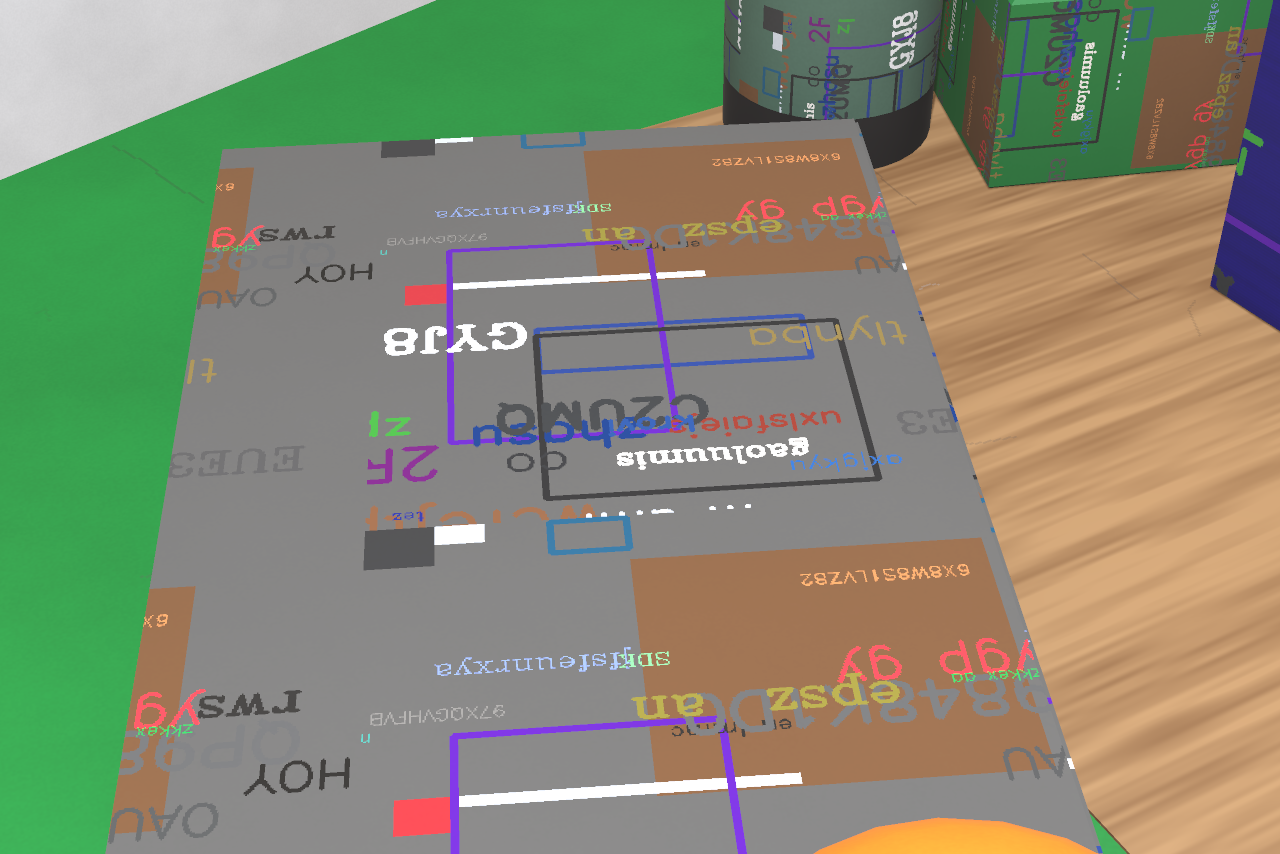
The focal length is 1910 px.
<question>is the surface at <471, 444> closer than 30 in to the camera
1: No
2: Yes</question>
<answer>2</answer>
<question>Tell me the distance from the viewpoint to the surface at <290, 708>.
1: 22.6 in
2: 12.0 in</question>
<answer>2</answer>
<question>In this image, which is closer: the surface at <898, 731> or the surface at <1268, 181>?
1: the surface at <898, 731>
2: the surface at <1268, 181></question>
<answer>1</answer>
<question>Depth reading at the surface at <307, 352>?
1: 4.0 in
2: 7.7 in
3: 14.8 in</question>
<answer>3</answer>
